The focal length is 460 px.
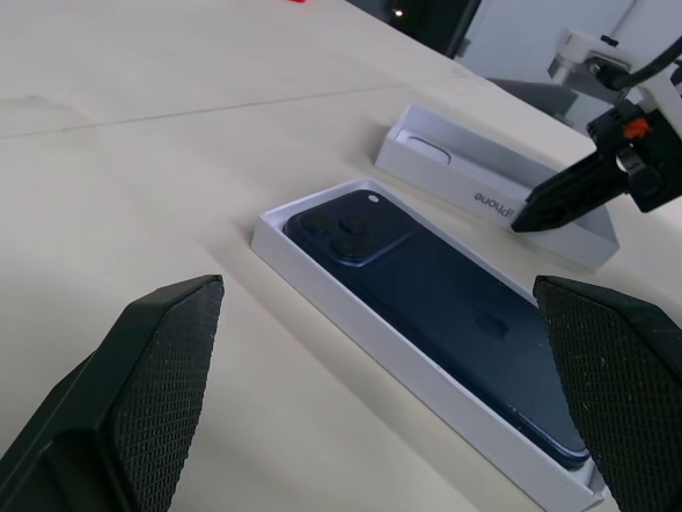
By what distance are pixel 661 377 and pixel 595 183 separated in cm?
25.5

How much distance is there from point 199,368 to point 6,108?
24.7 centimetres

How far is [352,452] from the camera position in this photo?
0.510ft

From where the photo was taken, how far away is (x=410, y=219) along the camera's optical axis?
0.251m

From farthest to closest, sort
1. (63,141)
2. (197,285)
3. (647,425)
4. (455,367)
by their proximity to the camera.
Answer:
(63,141) → (455,367) → (197,285) → (647,425)

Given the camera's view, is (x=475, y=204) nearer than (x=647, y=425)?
No

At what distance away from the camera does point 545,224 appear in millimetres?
305

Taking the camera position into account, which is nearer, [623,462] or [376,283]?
[623,462]

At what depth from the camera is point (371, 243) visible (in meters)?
0.220

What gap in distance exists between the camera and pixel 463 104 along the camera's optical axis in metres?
0.525

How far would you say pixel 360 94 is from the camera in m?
0.440

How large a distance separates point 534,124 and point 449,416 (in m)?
0.488

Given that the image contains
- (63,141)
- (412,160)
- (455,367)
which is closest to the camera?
(455,367)

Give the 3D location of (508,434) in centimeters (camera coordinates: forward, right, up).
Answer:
(16.1, 6.0, -6.4)

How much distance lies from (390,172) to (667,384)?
283 millimetres

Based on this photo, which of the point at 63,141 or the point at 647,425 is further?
the point at 63,141

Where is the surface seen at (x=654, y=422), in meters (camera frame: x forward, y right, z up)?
(0.064, 0.045, -0.024)

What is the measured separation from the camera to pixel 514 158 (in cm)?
38.7

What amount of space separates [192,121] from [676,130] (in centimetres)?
28.5

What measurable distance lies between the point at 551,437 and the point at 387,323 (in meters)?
0.072

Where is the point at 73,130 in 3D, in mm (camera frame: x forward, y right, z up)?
(250, -149, 70)

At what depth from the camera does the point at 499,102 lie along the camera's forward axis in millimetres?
589

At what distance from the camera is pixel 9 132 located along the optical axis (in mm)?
232
